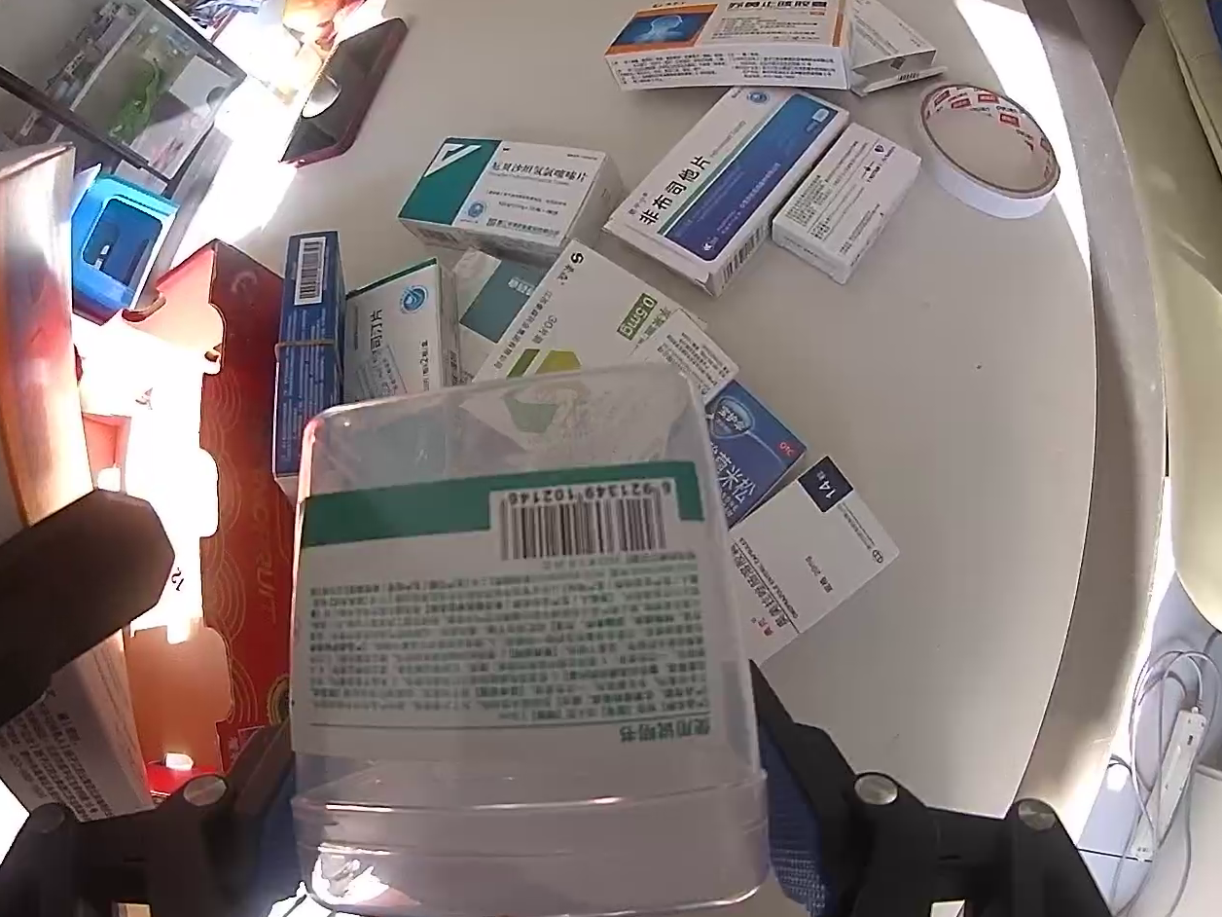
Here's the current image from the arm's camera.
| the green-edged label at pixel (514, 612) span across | 4.7 cm |
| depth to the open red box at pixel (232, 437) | 29.0 cm |
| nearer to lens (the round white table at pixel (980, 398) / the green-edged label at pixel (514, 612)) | The green-edged label |
